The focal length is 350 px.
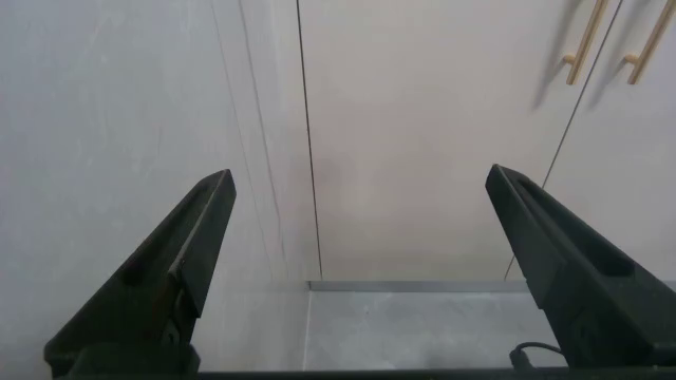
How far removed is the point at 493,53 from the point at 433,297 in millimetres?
580

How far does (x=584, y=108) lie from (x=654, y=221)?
351 mm

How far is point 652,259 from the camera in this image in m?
0.772

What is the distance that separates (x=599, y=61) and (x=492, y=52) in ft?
0.523

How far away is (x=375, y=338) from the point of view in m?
0.759

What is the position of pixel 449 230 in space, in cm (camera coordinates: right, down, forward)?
(22.7, 7.1, 70.2)

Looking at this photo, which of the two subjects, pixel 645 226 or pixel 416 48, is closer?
pixel 416 48

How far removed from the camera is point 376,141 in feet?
1.840

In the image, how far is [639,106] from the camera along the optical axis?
53.4 cm

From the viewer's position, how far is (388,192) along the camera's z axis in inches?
24.86

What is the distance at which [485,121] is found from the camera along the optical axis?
54.8 centimetres

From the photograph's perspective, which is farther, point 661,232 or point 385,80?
point 661,232

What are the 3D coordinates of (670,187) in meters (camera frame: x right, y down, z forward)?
(0.617, -0.016, 0.633)

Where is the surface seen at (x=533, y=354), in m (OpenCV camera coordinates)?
(0.424, 0.343, 0.739)

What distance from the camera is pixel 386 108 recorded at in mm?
525

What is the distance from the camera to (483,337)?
763 mm

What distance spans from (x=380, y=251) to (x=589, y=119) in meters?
0.438

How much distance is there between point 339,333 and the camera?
0.770 metres

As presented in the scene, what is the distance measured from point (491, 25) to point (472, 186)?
0.910ft

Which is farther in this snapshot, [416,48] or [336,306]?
[336,306]

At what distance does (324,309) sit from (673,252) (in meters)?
0.787
